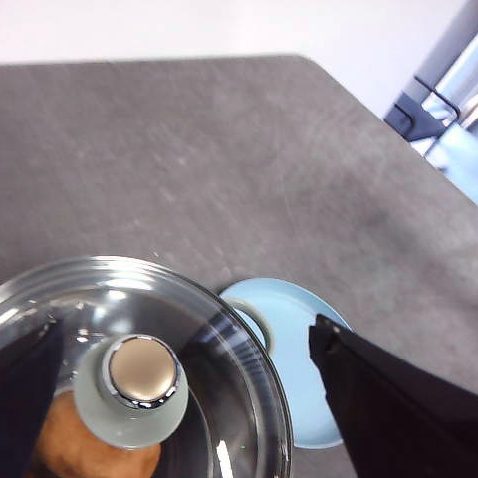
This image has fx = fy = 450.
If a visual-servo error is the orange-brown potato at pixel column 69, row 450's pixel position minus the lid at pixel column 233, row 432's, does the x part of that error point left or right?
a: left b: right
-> a
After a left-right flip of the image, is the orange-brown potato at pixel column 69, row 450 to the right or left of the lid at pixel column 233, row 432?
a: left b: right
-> b
